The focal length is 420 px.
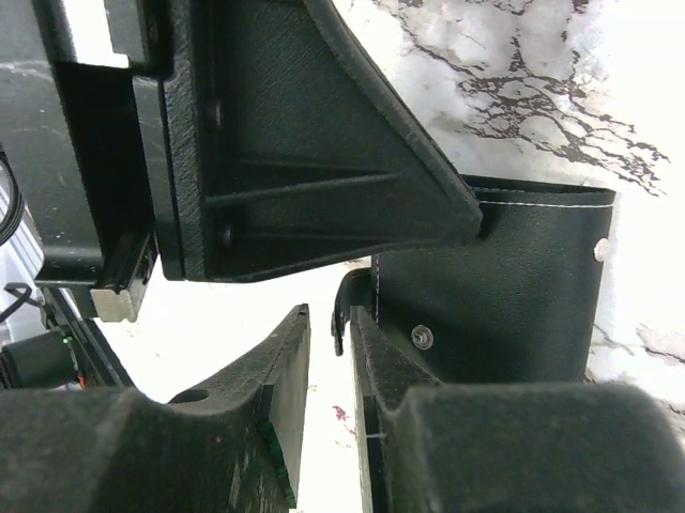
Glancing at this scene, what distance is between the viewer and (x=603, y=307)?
0.426 feet

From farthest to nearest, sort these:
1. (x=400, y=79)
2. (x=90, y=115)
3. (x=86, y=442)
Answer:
(x=400, y=79)
(x=90, y=115)
(x=86, y=442)

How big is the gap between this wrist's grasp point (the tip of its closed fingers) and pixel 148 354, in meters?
0.28

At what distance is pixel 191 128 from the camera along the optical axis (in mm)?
75

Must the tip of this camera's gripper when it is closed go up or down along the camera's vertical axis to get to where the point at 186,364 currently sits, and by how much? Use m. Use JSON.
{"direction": "down", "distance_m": 0.061}

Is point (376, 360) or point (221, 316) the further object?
point (221, 316)

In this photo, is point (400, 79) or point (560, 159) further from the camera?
point (400, 79)

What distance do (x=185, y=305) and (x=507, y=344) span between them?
23.6 centimetres

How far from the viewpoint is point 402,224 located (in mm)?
117

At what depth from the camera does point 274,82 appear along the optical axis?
3.42 inches

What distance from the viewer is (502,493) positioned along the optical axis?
0.03 metres

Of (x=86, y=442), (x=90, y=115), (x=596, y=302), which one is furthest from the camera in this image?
(x=596, y=302)

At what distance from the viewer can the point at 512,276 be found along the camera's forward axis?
0.13 m

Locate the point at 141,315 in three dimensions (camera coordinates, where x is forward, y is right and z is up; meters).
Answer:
(0.355, -0.174, -0.048)

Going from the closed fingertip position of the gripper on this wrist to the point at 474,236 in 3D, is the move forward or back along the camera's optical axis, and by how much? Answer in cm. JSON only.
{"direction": "back", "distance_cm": 2.4}

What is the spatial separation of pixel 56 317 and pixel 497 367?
53.4 cm

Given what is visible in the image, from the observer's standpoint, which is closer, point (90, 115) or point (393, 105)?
point (90, 115)

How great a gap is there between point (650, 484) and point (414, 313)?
12.5 centimetres

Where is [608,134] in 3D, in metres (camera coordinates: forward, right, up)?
(0.119, 0.075, 0.036)

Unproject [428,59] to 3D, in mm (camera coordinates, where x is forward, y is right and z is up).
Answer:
(148, 29, 71)

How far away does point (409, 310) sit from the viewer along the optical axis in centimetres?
15.4

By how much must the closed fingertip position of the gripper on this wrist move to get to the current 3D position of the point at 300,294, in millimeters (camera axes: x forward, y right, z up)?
(69, -18, 1)

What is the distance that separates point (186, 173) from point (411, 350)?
107mm

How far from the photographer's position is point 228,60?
0.271ft

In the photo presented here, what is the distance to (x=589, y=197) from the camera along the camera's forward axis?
0.11m

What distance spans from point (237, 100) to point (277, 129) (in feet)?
0.03

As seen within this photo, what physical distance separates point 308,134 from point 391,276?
7.5 cm
